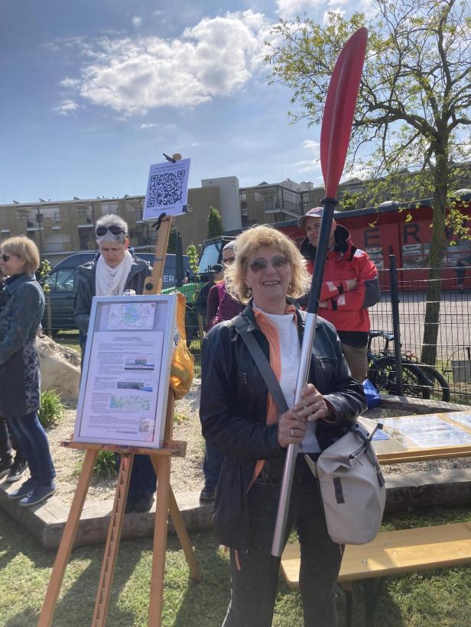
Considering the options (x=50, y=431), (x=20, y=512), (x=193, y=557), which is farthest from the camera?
(x=50, y=431)

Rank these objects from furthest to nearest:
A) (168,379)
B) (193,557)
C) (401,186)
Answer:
1. (401,186)
2. (193,557)
3. (168,379)

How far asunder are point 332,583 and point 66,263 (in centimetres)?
1398

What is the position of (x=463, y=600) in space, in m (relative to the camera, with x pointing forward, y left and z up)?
(2.55, -1.27, -1.61)

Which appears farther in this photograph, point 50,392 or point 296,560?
point 50,392

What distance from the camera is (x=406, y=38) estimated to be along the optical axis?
716cm

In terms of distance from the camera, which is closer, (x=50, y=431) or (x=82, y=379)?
(x=82, y=379)

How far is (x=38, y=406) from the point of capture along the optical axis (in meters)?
3.62

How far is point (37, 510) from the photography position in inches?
132

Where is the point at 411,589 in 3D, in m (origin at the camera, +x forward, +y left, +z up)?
(2.66, -1.03, -1.61)

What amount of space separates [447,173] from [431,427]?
5.32 m

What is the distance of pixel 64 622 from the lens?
251 cm

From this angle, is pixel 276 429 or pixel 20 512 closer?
pixel 276 429

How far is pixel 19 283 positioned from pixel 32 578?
206 cm

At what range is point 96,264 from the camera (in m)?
3.43

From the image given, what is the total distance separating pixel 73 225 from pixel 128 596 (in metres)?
55.4

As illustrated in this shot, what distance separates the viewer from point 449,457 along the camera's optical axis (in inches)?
121

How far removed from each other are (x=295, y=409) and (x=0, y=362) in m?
2.64

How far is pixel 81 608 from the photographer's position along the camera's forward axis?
261 cm

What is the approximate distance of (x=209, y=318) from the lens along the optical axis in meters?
4.20

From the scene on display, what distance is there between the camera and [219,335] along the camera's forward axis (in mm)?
1890

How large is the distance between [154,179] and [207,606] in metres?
2.53

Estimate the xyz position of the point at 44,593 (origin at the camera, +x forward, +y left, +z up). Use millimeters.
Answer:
(2758, 1154, -1692)
